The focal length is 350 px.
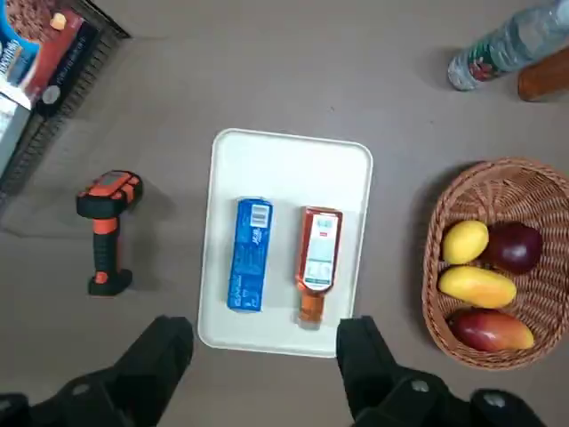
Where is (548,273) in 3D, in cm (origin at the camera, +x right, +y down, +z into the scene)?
(44.8, 9.7, 58.4)

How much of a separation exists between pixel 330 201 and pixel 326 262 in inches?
4.32

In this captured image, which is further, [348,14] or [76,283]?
[76,283]

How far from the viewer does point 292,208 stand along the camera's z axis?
58.4cm

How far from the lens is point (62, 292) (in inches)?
23.39

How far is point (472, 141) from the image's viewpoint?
1.897ft

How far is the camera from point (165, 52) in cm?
55.1

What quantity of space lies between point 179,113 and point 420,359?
60.5cm

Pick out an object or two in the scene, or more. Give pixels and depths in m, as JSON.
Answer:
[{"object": "tray", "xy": [285, 165], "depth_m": 0.575}, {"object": "scanner", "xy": [106, 233], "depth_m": 0.493}, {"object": "basket", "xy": [541, 307], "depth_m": 0.585}, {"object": "table", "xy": [267, 390], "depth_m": 0.622}]

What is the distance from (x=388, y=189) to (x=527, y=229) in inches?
8.83

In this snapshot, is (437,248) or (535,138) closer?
(437,248)

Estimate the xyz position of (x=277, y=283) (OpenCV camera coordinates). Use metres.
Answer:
(-0.016, 0.115, 0.599)

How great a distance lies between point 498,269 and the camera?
1.933ft

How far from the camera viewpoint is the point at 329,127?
22.45 inches

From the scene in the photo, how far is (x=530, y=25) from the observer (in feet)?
1.28

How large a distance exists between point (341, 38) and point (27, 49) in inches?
18.51

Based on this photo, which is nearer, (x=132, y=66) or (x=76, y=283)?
(x=132, y=66)

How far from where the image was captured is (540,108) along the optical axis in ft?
1.88
